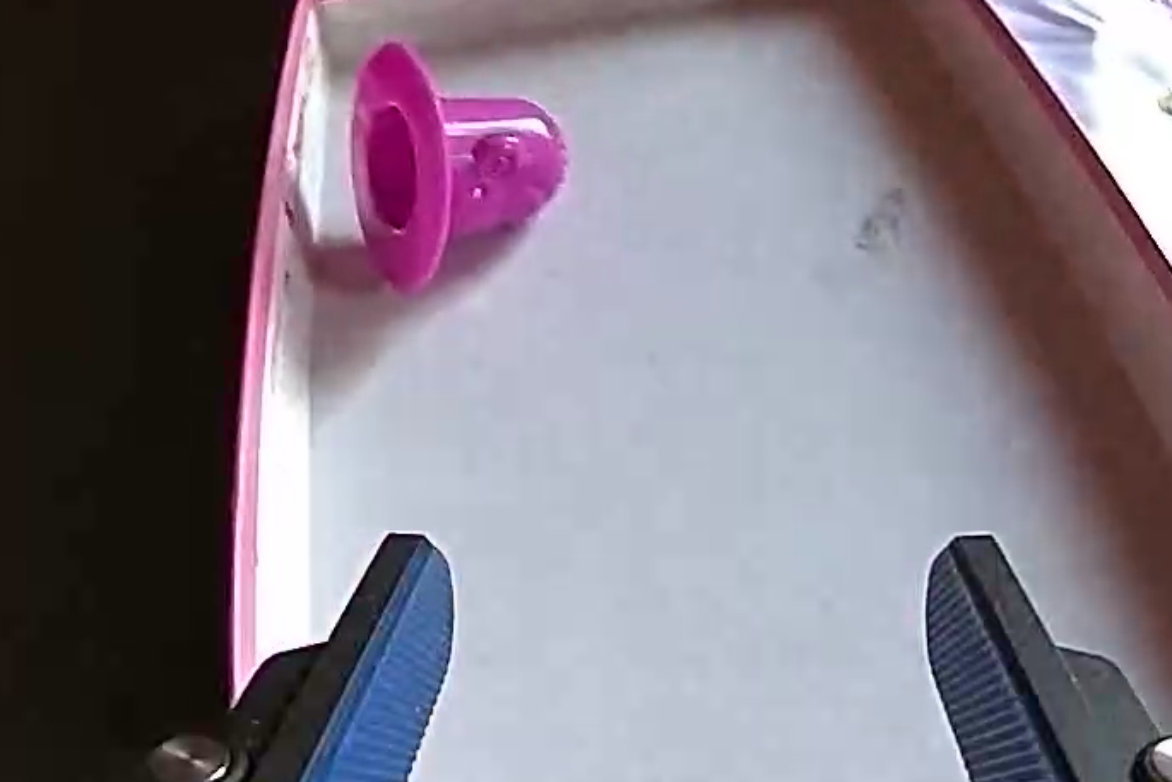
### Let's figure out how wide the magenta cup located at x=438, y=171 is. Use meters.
My estimate is 0.045 m.

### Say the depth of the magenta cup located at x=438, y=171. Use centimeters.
It's about 22.4 cm away.

